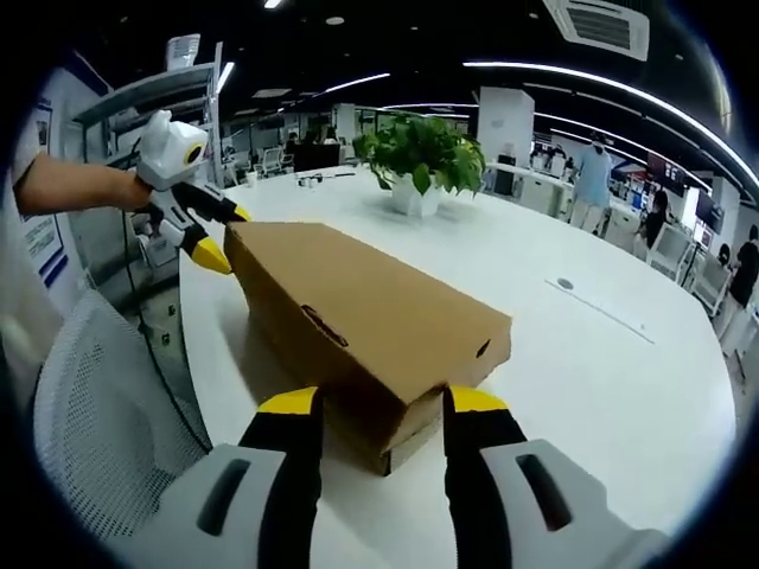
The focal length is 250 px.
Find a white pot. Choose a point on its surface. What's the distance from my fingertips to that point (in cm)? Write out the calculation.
Where the fingertips would meet: at (401, 382), depth ≈ 12.8 cm
White pot: at (409, 202), depth ≈ 67.8 cm
Forward = object depth − fingertip depth = 67.8 − 12.8 = 55.0 cm
Right of the fingertips ≈ 6.9 cm
Down from the fingertips ≈ -27.5 cm
Distance = √(forward² + right² + down²) = √(55.0² + 6.9² + (-27.5)²) = 61.9 cm
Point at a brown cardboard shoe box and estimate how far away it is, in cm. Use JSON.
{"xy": [357, 323], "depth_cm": 13.2}
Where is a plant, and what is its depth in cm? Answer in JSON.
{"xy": [422, 147], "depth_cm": 55.1}
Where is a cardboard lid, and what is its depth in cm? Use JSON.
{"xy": [412, 331], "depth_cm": 13.1}
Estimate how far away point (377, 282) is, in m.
0.168
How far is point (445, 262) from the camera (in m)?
0.470
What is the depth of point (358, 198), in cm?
86.7
